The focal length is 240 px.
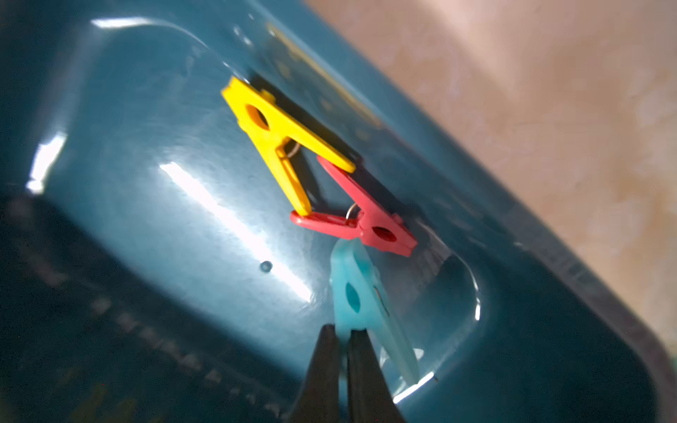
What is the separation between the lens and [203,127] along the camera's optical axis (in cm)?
10.6

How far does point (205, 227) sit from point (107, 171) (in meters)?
0.05

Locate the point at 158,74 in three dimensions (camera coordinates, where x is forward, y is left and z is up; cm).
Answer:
(10.1, 7.7, 5.3)

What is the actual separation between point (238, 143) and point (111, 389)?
0.12m

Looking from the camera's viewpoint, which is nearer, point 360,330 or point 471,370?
point 360,330

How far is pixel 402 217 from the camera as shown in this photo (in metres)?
0.12

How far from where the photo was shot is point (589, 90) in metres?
0.10

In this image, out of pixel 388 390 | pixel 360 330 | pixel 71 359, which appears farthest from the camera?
pixel 71 359

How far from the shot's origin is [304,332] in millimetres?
132

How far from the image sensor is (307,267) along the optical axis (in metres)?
0.12

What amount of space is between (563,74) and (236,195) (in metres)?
0.15

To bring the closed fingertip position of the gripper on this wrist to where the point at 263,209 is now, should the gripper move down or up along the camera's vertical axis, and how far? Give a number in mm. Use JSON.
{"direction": "up", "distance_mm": 50}

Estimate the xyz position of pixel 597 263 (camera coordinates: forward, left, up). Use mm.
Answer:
(123, -134, -27)

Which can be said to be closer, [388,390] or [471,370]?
[388,390]

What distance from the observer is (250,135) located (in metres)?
0.10

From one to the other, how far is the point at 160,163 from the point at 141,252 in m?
0.05

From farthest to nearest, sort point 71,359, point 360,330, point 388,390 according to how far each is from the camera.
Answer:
1. point 71,359
2. point 360,330
3. point 388,390

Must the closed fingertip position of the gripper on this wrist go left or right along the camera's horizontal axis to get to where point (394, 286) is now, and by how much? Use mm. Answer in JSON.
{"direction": "right", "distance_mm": 29}

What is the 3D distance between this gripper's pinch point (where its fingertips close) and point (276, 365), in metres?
0.07

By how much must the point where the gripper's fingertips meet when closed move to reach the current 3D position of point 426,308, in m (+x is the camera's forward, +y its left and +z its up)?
(0.034, -0.047, 0.000)

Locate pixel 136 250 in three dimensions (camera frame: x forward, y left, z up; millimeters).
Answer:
(121, 104, -20)

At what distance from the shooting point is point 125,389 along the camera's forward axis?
112mm

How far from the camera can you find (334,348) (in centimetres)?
7.9

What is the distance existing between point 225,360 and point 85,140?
0.12m

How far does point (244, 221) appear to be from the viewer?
0.12 metres

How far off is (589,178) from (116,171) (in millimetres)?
223
